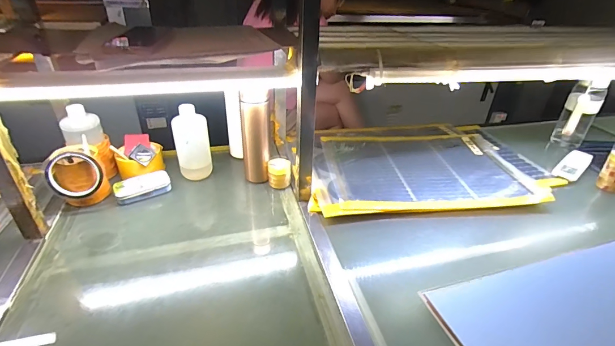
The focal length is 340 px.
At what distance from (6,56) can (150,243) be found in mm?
398

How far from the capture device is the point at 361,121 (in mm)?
1805

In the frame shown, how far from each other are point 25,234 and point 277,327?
500mm

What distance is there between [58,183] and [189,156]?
0.249m

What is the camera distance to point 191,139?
2.425 feet

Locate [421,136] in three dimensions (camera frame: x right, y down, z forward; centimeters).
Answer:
(36.5, -11.9, 108.7)

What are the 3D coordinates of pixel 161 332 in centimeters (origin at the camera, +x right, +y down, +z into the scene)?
(-20.6, 22.5, 47.8)

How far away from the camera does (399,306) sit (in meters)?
0.619

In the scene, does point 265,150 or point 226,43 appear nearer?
point 226,43

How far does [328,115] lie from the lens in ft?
5.595

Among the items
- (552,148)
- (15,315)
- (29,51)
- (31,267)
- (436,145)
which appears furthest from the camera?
(552,148)

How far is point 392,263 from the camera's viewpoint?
0.985 metres

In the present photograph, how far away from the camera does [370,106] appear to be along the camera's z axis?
6.833ft

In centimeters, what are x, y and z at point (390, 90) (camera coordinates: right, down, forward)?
(52.2, -51.6, 212.5)

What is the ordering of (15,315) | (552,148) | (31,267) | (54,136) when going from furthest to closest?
(552,148) > (54,136) > (31,267) > (15,315)

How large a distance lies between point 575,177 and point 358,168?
1.843ft

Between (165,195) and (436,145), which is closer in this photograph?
(165,195)

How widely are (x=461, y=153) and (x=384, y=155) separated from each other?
0.230 meters

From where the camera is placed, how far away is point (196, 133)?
0.747 meters

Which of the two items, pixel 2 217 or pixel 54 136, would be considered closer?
pixel 2 217

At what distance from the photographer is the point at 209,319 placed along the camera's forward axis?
0.492m

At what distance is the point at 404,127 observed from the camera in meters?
1.145

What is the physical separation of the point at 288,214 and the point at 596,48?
2.632 ft
